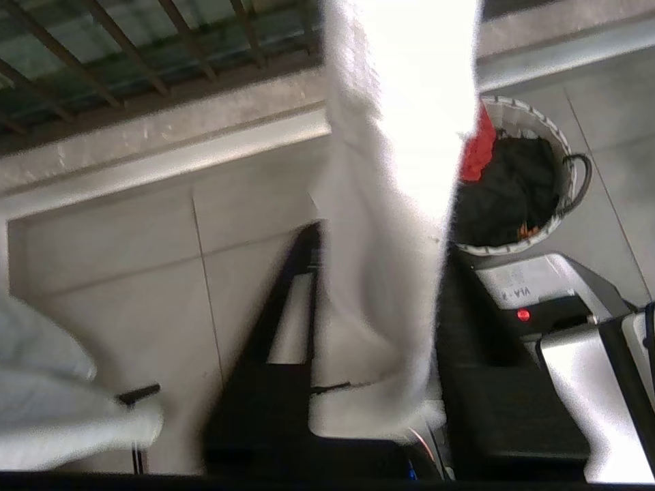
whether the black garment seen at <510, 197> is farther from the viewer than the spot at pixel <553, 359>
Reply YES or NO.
YES
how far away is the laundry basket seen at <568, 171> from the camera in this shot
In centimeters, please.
Maybe 89 cm.
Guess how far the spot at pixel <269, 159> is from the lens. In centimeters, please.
It's about 138 cm away.
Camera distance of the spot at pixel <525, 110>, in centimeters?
96 cm, roughly.
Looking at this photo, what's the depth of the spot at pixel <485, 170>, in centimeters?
I'd estimate 97 cm.
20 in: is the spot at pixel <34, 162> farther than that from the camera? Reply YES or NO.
YES
